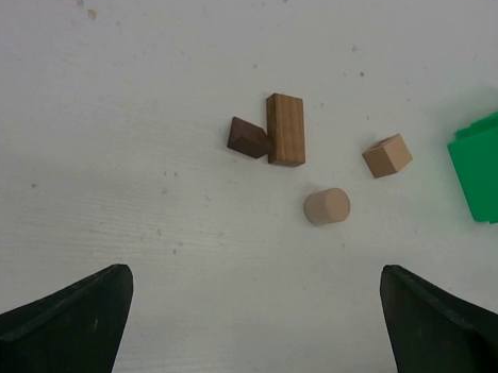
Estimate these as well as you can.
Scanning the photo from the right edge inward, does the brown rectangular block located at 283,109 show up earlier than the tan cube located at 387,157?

No.

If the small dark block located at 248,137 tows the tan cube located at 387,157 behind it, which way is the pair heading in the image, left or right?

Left.

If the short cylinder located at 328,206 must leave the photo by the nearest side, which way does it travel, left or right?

Right.

